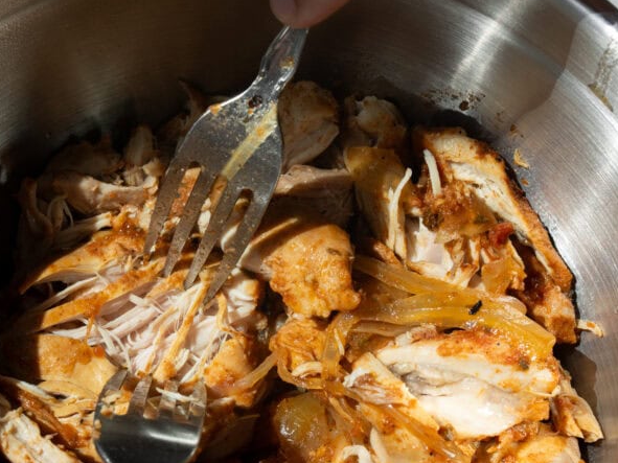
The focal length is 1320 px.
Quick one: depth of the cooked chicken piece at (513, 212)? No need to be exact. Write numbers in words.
forty centimetres

